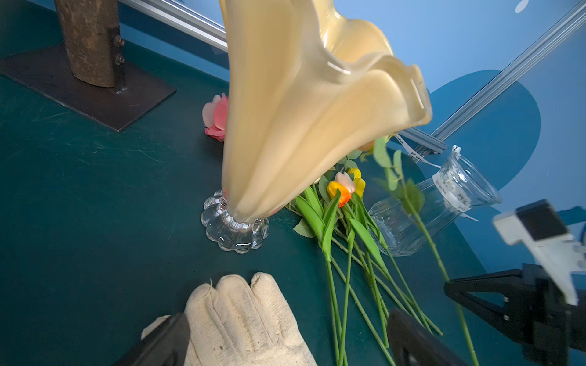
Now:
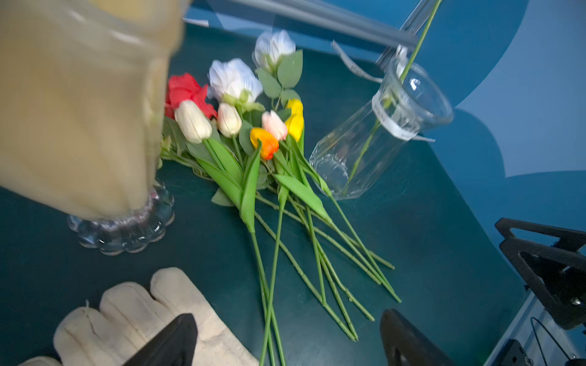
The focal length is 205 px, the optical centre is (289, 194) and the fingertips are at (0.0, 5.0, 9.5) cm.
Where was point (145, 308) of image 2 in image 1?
[248, 300]
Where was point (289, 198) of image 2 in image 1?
[355, 242]
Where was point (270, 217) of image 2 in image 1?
[336, 256]
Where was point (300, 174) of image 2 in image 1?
[364, 225]
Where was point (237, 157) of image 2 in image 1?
[318, 200]
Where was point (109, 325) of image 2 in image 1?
[223, 306]
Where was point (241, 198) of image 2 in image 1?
[324, 230]
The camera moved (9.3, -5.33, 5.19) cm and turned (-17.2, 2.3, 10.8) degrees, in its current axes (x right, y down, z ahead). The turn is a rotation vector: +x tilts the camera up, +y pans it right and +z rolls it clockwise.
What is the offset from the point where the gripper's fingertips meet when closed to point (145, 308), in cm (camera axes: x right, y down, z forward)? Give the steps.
Match in image 1: (248, 300)
Lens distortion: small
With the camera's turn undone = (248, 300) rotated by (17.2, -2.3, -10.8) degrees = (257, 237)
Shift in x = 257 − 145 = 112 px
Pixels from centre = 257 − 289 = -32 px
Depth = (focal length × move right − pixels from centre × move ahead) / shift = (205 × 9.3 − (-32) × 5.19) / 112 = (1906.5 − (-166.08)) / 112 = 2072.58 / 112 = 18.5 cm
Right of the camera ≈ -13.0 cm
Down from the camera ≈ 9.5 cm
Offset = (right, down, depth) − fingertips = (-13.0, 9.5, 18.5) − (0.0, 5.0, 9.5) = (-13.0, 4.5, 9.0) cm
Between the fingers? no
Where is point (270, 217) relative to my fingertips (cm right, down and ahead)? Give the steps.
Match in image 1: (336, 256)
Lens distortion: small
With the camera's turn undone = (336, 256) rotated by (17.2, -2.3, -10.8) degrees = (330, 184)
Shift in x = 330 − 270 = 60 px
Pixels from centre = 330 − 289 = 41 px
Depth = (focal length × move right − pixels from centre × move ahead) / shift = (205 × 9.3 − 41 × 5.19) / 60 = (1906.5 − 212.79) / 60 = 1693.71 / 60 = 28.2 cm
Right of the camera ≈ -2.7 cm
Down from the camera ≈ 2.9 cm
Offset = (right, down, depth) − fingertips = (-2.7, 2.9, 28.2) − (0.0, 5.0, 9.5) = (-2.7, -2.1, 18.7) cm
Between the fingers? no
